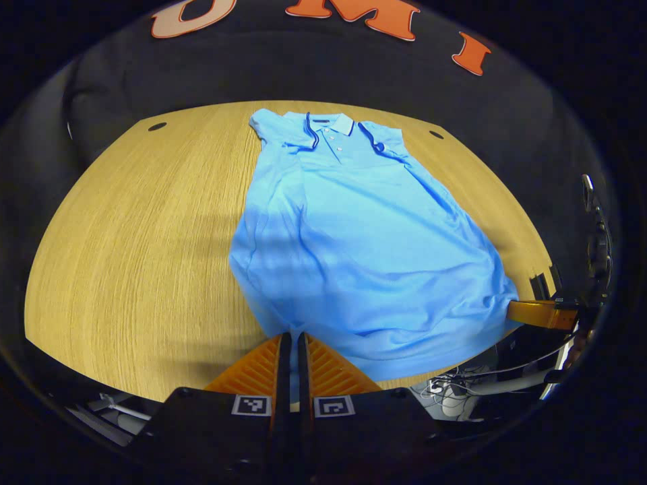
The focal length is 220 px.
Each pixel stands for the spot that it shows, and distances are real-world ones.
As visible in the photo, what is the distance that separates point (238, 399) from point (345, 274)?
0.159 m

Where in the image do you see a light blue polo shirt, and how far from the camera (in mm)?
[361,236], 242 mm

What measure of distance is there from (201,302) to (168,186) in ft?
0.706

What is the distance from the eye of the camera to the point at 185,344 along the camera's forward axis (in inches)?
5.75

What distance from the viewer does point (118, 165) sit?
0.271m

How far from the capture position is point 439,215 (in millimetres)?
287

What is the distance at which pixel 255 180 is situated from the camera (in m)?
0.267

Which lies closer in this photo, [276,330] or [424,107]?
[276,330]

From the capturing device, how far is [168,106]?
42.0 cm

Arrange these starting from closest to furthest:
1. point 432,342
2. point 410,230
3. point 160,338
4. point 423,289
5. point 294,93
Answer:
point 160,338
point 432,342
point 423,289
point 410,230
point 294,93

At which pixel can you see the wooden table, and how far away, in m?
[145, 256], 0.186 m

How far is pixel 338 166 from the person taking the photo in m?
0.316

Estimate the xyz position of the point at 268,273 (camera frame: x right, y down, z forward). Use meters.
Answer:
(-0.052, 0.033, 0.198)

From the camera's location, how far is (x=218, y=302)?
0.178m

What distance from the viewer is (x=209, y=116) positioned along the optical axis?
16.41 inches

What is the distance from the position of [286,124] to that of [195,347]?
441 mm

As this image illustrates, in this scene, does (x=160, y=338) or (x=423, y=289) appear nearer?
(x=160, y=338)

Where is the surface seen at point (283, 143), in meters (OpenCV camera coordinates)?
(-0.061, -0.187, 0.319)

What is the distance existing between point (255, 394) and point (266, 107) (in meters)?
0.665
